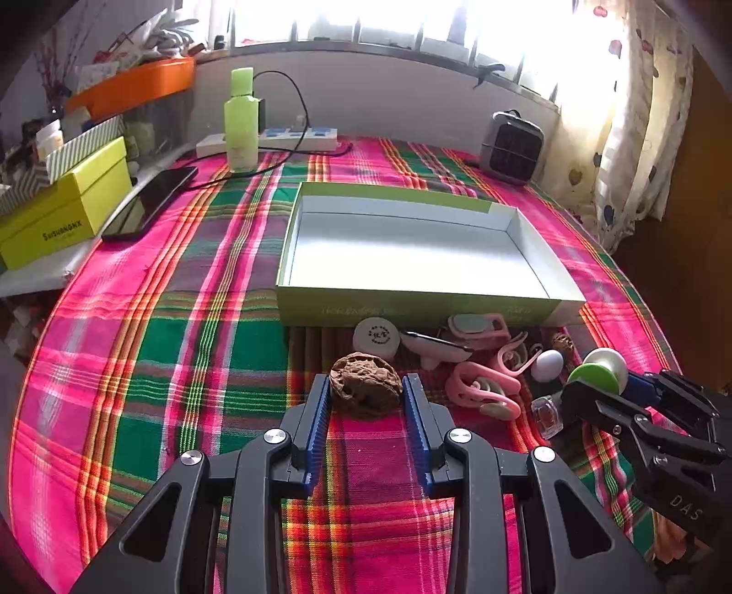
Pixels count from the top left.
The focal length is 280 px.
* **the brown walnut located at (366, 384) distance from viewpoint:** 10.4 cm
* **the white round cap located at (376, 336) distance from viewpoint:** 16.0 cm
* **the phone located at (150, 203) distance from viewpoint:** 24.9 cm
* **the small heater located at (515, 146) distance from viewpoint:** 39.1 cm
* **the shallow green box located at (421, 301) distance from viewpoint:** 16.6 cm
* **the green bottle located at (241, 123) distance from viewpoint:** 28.3 cm
